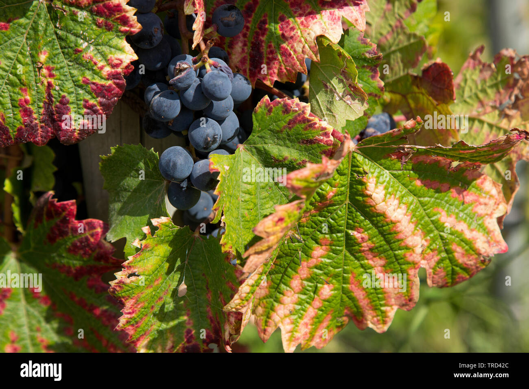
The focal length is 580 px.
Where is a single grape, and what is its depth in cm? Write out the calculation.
Position in the image: (175, 163)
Opposite edges: (168, 179), (183, 148)
Apparent size = sqrt((183 - 168)^2 + (179 - 148)^2) = 34 px
Actual size ≈ 1.3 cm
Distance = focal length * actual size / apparent size = 580 * 1.3 / 34 = 22.2 cm
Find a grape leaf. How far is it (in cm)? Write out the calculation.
Position in the image: (380, 237)
Opposite edges: (257, 323), (525, 135)
Apparent size = sqrt((525 - 257)^2 + (323 - 135)^2) = 327 px
Actual size ≈ 13.6 cm
Distance = focal length * actual size / apparent size = 580 * 13.6 / 327 = 24.1 cm
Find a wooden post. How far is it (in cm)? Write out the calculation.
Position in the image: (102, 145)
Opposite edges: (88, 216), (139, 113)
Apparent size = sqrt((139 - 88)^2 + (216 - 113)^2) = 115 px
Actual size ≈ 5.0 cm
Distance = focal length * actual size / apparent size = 580 * 5.0 / 115 = 25.2 cm
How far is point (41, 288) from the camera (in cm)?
26.9
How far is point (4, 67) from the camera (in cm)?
20.9
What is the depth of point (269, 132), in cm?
21.9
